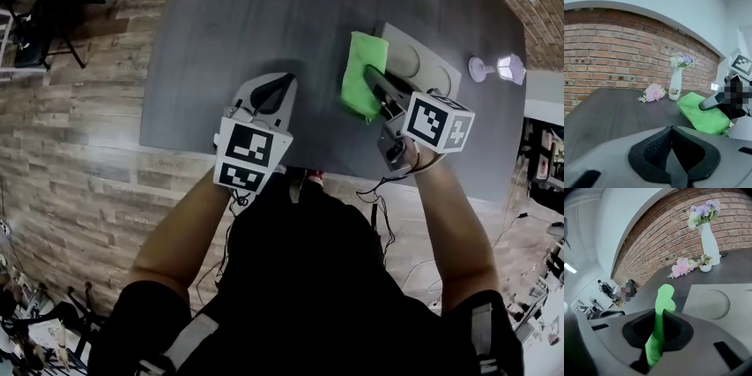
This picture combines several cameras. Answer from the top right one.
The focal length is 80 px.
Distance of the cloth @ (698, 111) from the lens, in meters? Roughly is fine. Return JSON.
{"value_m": 0.19}

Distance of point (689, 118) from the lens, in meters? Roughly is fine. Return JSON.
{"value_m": 0.20}

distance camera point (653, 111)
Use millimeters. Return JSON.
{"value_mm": 336}

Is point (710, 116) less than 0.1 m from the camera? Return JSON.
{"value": false}

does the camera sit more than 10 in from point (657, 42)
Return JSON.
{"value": true}

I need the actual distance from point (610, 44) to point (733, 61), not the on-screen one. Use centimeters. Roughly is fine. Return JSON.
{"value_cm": 75}

